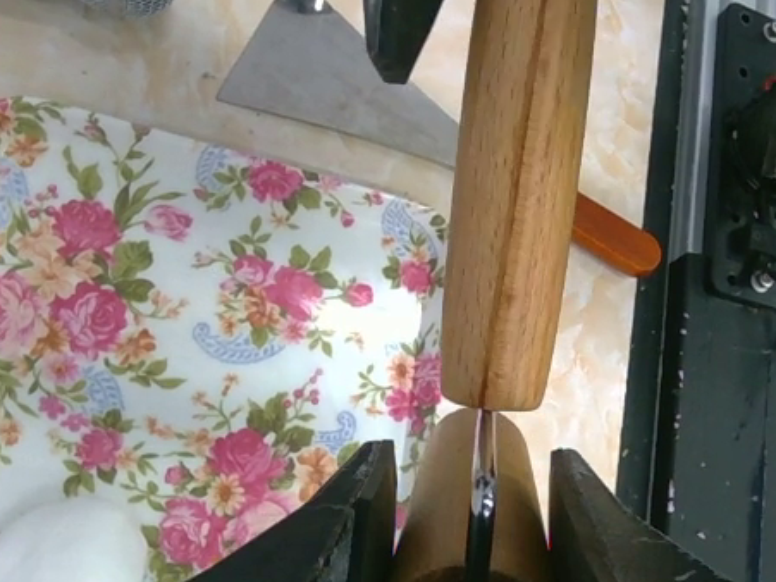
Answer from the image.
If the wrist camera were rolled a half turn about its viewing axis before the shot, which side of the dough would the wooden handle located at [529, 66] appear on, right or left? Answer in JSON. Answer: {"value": "left"}
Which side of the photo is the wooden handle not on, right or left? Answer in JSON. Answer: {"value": "left"}
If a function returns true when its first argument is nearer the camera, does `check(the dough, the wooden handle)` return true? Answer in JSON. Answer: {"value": "no"}
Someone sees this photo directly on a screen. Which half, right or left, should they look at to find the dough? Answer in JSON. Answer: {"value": "left"}
